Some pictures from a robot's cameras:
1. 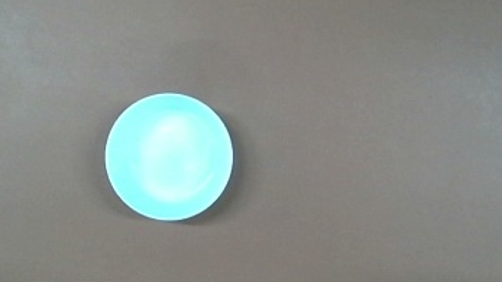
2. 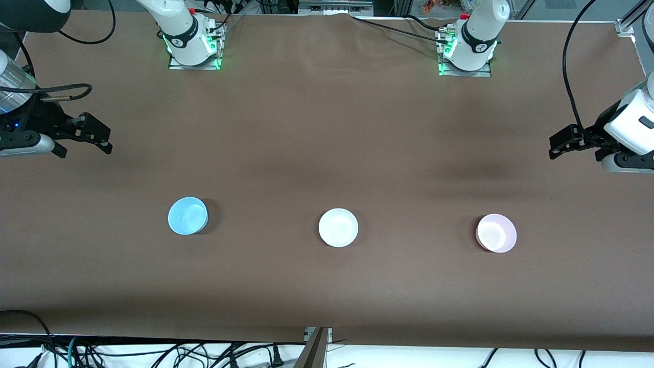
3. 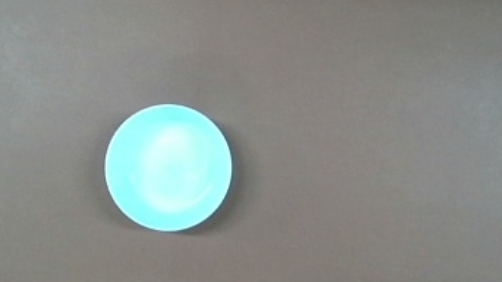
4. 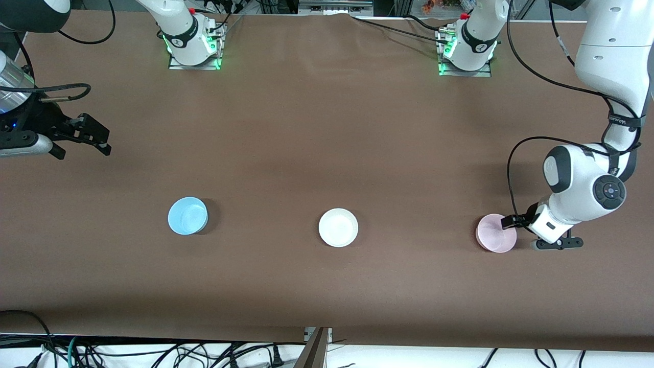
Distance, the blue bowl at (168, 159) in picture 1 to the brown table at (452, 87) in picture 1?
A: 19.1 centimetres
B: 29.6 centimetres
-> B
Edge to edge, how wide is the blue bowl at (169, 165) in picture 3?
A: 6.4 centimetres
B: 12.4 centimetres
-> B
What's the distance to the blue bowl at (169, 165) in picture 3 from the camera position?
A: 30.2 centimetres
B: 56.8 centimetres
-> B
